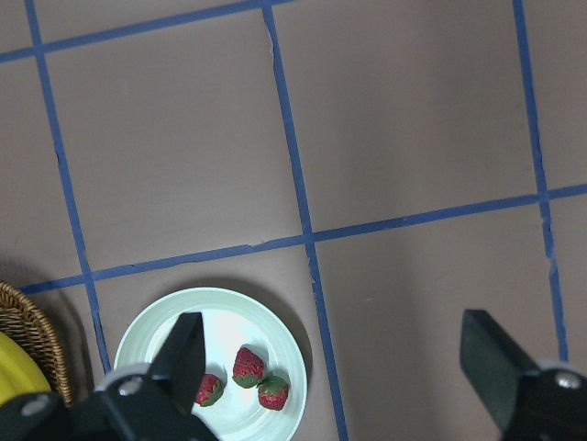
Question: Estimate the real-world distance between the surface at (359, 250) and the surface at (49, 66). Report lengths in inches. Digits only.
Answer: 14.4

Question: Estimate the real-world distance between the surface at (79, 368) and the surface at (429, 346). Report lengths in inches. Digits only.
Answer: 14.7

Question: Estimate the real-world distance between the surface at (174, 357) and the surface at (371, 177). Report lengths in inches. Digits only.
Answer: 13.5

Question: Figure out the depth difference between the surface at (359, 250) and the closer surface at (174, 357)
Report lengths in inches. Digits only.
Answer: 12.8

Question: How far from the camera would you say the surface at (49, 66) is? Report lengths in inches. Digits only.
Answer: 17.0

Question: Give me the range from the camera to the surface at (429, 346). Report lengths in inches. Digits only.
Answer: 17.5

